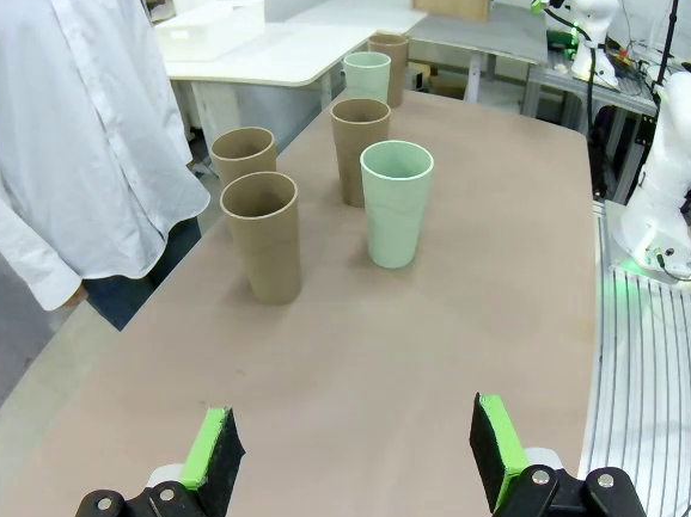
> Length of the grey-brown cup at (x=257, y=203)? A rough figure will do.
17 cm.
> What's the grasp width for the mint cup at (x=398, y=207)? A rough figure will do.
8 cm.
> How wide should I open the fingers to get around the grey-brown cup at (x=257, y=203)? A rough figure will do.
7 cm.
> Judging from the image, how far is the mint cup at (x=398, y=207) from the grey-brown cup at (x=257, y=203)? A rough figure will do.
17 cm.
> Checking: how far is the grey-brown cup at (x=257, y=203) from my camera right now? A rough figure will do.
52 cm.
